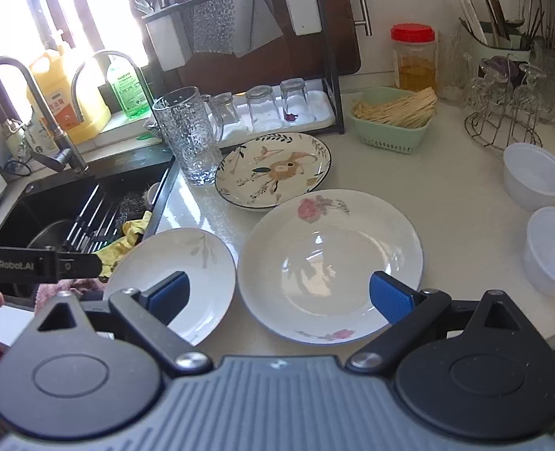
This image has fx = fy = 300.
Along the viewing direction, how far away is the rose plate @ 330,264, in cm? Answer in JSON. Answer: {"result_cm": 34.2}
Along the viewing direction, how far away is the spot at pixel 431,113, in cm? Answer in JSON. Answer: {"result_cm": 39.2}
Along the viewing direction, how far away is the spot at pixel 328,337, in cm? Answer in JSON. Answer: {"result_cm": 26.4}
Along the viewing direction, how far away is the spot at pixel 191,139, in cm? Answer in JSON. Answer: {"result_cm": 44.0}
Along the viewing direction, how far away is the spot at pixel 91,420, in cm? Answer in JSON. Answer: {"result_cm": 3.5}
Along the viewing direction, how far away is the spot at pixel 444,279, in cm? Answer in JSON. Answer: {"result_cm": 29.6}
